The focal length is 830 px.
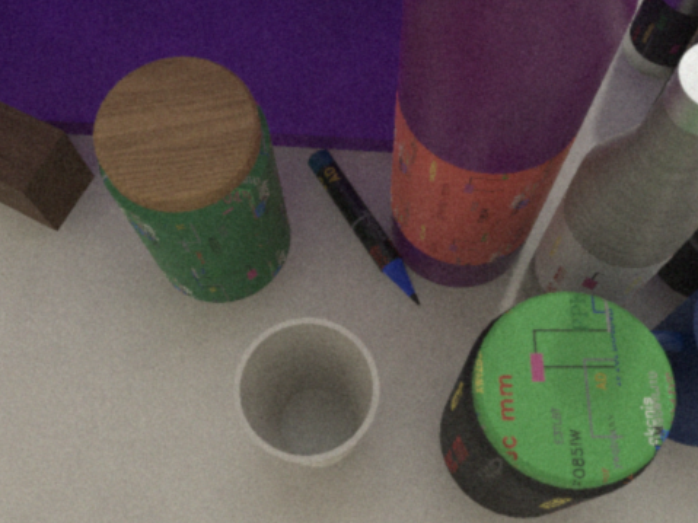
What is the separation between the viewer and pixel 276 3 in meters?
0.57

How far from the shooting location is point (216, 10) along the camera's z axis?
574 mm

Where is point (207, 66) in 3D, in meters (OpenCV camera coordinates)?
(-0.069, -0.096, 0.404)

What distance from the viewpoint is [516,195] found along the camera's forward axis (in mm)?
397

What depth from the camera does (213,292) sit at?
490 mm

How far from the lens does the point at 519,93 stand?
310 millimetres

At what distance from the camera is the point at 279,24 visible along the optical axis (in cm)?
56.9

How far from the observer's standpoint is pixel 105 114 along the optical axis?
1.298 feet

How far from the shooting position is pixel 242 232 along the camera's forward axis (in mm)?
428

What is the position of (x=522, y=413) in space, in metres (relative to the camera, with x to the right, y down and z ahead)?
(0.071, 0.062, 0.342)

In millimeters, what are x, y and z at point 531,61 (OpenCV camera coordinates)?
(64, -71, 296)

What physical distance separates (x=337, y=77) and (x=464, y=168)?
8.13 inches

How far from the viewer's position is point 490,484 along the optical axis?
1.288 feet

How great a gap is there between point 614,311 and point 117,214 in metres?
0.33
